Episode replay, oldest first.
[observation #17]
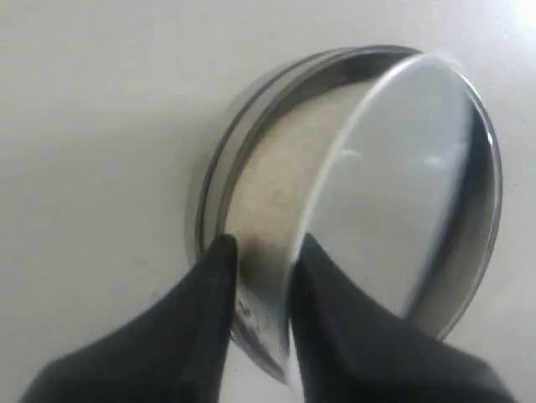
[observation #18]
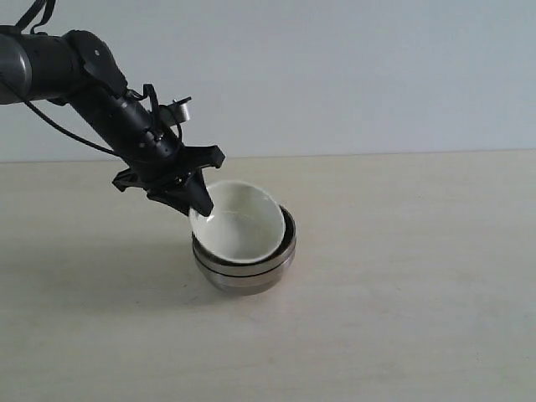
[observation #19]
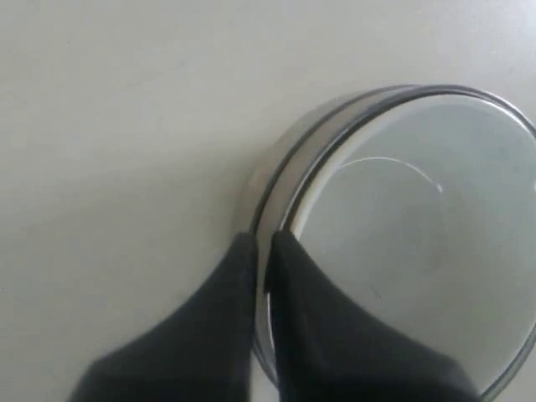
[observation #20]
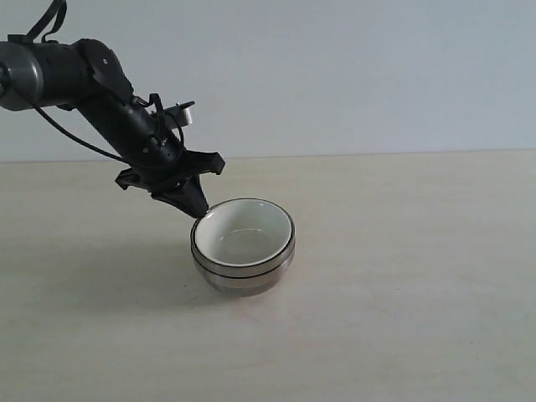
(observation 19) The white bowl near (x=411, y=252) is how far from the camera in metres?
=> 0.223
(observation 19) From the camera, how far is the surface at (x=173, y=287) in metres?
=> 0.200
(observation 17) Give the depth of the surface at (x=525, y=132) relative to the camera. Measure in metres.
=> 0.317
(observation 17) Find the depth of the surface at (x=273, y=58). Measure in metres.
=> 0.222
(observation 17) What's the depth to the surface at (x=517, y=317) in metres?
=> 0.345
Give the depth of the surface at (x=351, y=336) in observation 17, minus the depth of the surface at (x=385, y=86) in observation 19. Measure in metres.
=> -0.165
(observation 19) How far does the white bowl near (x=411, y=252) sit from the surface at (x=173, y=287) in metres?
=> 0.126
